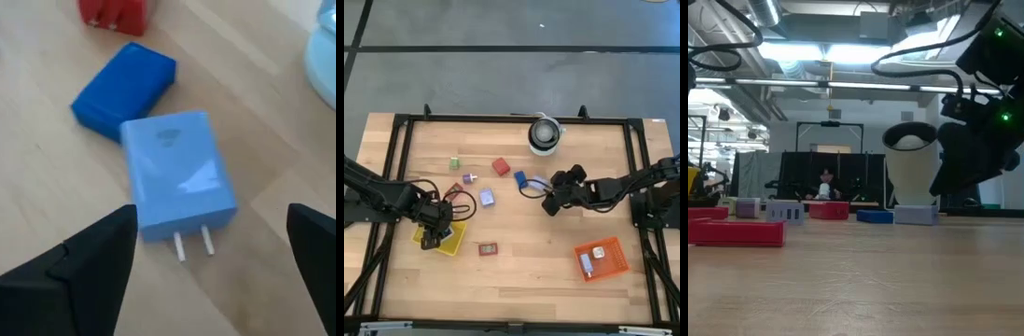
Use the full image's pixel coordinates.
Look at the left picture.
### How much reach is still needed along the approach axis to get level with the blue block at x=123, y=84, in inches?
~3.3in

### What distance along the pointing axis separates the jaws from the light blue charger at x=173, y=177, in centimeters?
~3.1cm

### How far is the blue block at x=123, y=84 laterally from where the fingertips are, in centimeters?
4.7cm to the left

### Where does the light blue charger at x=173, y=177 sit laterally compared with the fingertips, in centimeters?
1.7cm to the left

